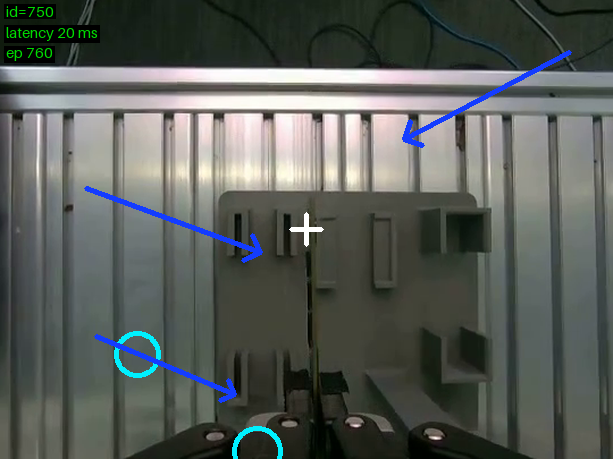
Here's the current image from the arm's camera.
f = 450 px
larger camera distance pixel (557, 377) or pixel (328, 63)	pixel (328, 63)
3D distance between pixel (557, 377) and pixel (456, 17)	1.143 meters
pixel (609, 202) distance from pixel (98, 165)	0.424 meters
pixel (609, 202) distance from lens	0.388 meters
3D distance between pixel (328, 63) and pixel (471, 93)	0.895 meters
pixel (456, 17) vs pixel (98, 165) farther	pixel (456, 17)
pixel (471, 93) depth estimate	0.382 meters
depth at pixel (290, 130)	0.363 meters
